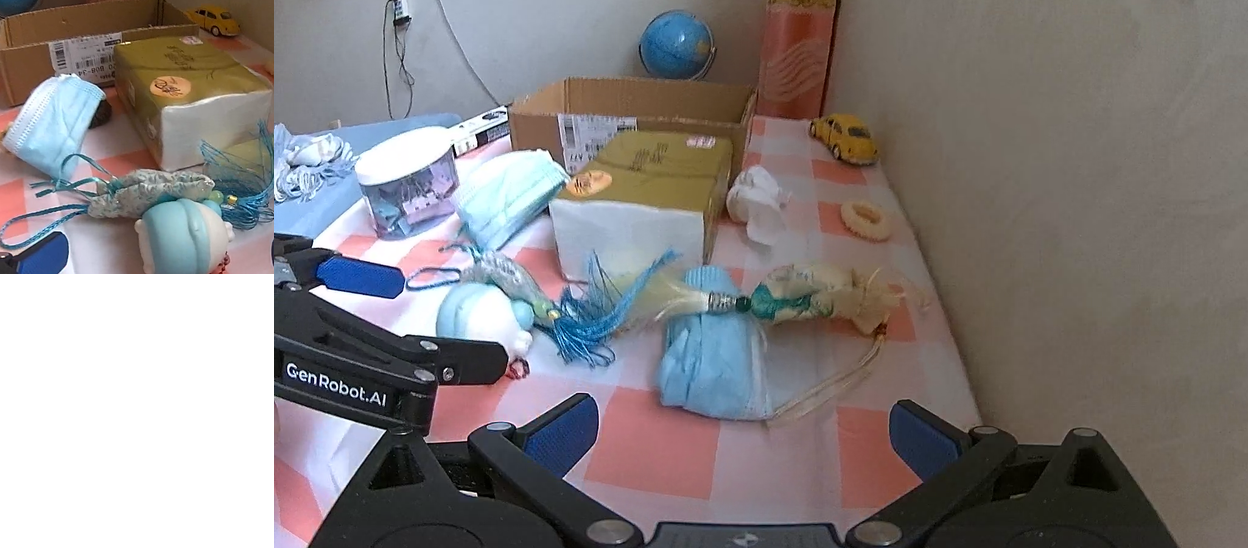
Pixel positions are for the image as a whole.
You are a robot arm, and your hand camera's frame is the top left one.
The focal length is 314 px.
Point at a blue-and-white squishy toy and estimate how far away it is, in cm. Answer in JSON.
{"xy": [185, 249], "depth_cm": 14.9}
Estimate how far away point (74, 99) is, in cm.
23.6
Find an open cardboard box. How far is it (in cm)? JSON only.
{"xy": [90, 43], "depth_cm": 29.5}
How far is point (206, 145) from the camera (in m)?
0.238
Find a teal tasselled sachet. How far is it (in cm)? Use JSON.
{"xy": [149, 194], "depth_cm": 17.6}
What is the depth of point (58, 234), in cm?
13.3
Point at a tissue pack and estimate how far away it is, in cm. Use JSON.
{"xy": [195, 93], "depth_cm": 21.7}
